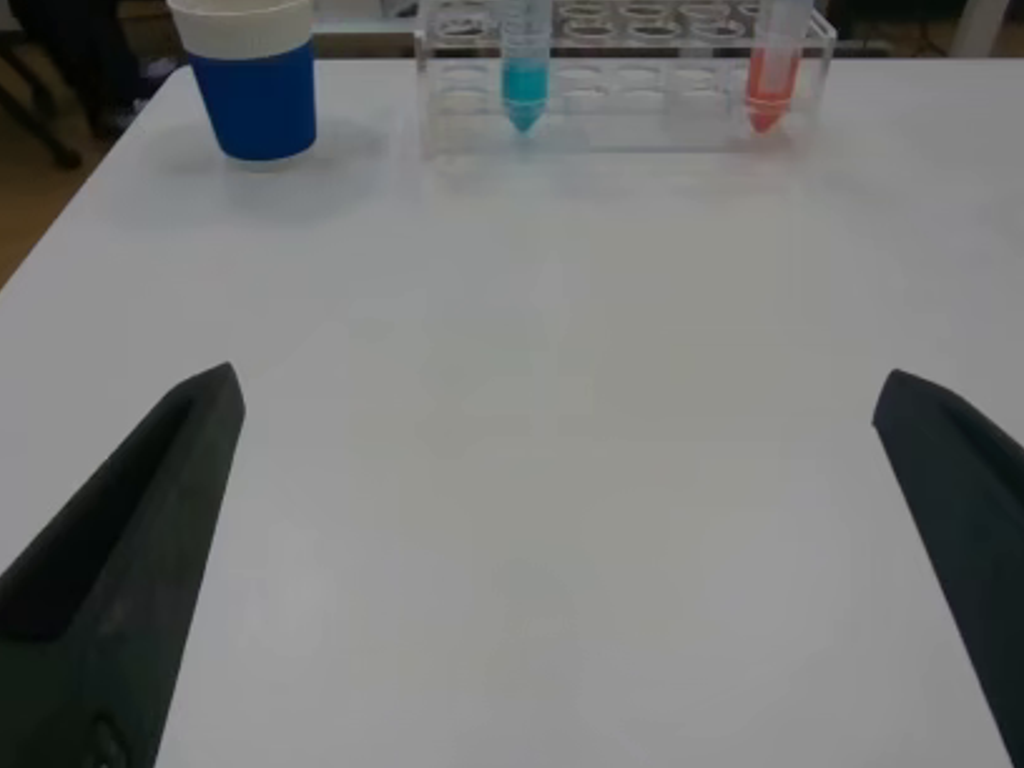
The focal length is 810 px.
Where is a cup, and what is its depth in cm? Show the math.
Position in the image: (244, 16)
Opposite edges: (193, 71), (311, 68)
Size in pixels = sqrt((311 - 193)^2 + (71 - 68)^2) = 118 px
Actual size ≈ 6.4 cm
Distance = focal length * actual size / size in pixels = 810 * 6.4 / 118 = 43.9 cm
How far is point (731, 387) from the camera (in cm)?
34.2
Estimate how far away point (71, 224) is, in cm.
43.9
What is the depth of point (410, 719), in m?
0.236
